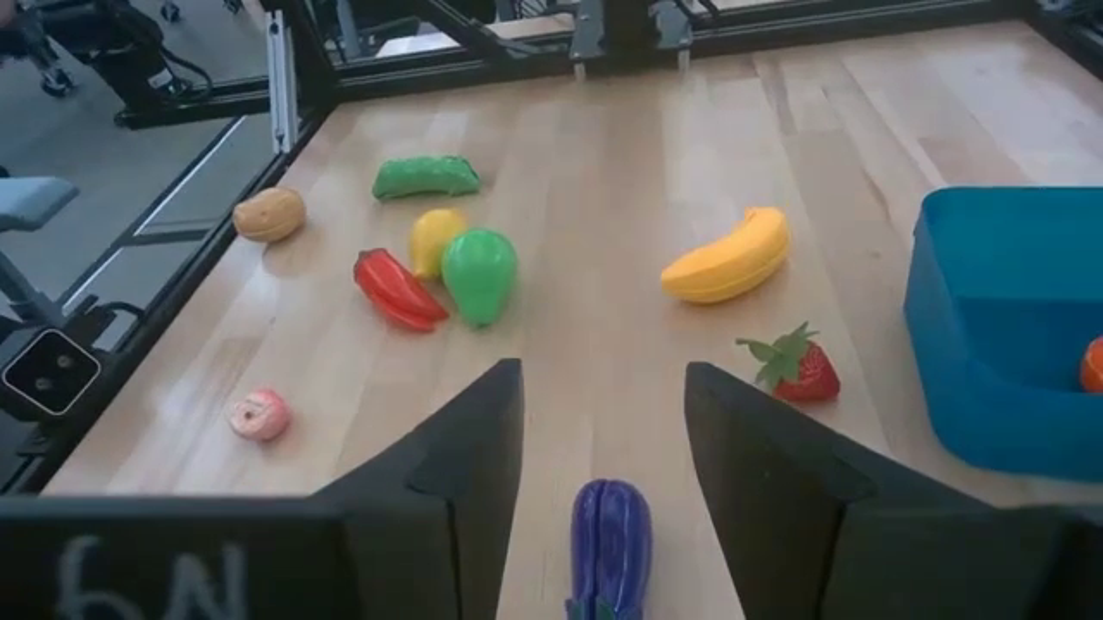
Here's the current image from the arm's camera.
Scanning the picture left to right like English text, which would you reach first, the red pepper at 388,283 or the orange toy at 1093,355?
The red pepper
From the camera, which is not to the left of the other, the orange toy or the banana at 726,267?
The orange toy
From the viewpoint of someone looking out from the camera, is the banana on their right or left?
Right
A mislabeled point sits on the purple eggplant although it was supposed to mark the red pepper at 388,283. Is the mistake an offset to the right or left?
Right
